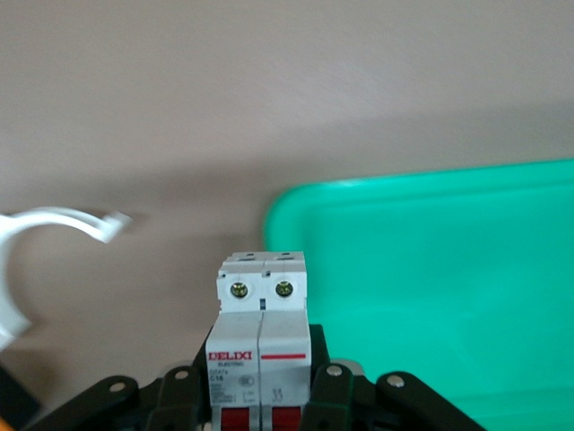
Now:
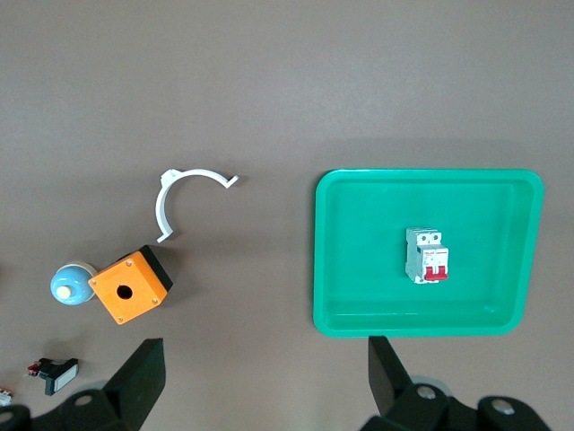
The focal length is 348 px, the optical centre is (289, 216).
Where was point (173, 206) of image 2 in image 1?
[19, 278]
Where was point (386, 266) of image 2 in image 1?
[412, 344]
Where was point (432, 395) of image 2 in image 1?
on the gripper
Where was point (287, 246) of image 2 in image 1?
hidden
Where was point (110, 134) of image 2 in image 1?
out of view
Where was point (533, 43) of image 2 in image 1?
out of view
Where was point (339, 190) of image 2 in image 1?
[315, 223]
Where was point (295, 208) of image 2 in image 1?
hidden
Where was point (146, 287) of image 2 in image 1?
out of view
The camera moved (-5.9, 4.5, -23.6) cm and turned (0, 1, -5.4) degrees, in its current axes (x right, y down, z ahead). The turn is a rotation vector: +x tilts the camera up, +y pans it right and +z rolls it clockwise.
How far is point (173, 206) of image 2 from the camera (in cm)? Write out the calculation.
Same point in image 1: (19, 278)
Lens distortion: small
With the camera's turn undone = (19, 278) rotated by (0, -1, 5.4) degrees = (4, 253)
Shift in x = 4 - 173 = -169 px
Pixels from centre = 4 - 289 = -285 px
Depth = (focal length · move right - pixels from centre · move ahead) / shift = (348 · (-5.9) - (-285) · (-23.6)) / (-169) = (-2053.2 - 6726) / (-169) = -8779.2 / (-169) = 51.9 cm
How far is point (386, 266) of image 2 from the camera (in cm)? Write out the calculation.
Same point in image 1: (412, 344)
Lens distortion: small
With the camera's turn undone = (412, 344) rotated by (0, -1, 5.4) degrees = (393, 354)
Shift in y = 354 - 266 = 88 px
Pixels from centre = 354 - 216 = 138 px
Depth = (focal length · move down - pixels from centre · move ahead) / shift = (348 · 4.5 - 138 · (-23.6)) / 88 = (1566 - (-3256.8)) / 88 = 4822.8 / 88 = 54.8 cm
